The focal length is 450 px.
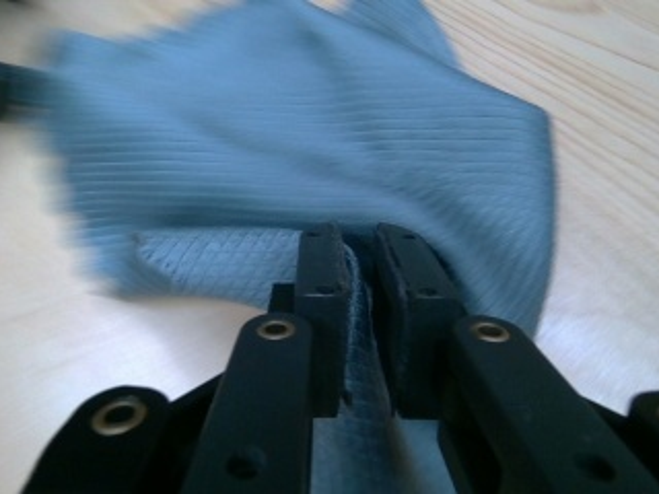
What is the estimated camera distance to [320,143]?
140mm

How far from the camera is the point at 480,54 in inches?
6.55

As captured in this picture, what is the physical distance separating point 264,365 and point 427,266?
0.037 metres

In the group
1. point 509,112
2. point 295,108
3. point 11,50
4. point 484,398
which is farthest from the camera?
point 11,50

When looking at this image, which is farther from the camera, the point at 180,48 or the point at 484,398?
the point at 180,48

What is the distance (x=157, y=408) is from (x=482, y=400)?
0.144ft

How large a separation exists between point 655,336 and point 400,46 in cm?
12.1

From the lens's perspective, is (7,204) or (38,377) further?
(7,204)

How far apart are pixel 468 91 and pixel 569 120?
0.047m

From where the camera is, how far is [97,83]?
0.156 metres

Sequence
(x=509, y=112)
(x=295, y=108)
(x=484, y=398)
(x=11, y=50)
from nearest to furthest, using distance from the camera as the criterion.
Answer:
(x=484, y=398) → (x=509, y=112) → (x=295, y=108) → (x=11, y=50)

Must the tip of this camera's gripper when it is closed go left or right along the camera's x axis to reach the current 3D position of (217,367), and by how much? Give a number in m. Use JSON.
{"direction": "left", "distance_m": 0.040}

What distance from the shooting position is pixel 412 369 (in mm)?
79

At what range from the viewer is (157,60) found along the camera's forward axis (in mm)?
168

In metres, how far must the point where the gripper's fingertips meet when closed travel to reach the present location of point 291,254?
0.017

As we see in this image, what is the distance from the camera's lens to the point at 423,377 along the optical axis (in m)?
0.079

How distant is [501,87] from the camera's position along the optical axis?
0.161 metres

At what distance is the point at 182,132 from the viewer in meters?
0.140

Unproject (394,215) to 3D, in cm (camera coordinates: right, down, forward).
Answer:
(1.7, -0.8, 11.8)

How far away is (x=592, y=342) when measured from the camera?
12.8cm

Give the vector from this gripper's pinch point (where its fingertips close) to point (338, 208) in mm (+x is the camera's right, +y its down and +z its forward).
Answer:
(-4, -17, 10)

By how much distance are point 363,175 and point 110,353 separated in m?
0.094

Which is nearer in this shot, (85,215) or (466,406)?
(466,406)

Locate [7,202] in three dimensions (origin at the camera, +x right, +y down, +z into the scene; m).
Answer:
(-0.116, -0.016, 0.157)

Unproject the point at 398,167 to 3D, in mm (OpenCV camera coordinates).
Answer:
(20, -23, 128)

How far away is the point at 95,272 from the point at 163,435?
10.4cm

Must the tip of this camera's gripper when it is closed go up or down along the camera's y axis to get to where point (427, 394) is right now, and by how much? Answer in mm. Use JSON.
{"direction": "down", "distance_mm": 20}
